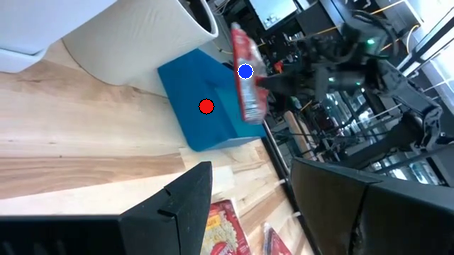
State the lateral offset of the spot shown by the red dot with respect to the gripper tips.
45 millimetres left

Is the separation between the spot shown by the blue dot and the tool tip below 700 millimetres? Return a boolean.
true

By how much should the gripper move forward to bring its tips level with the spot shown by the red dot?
239 millimetres

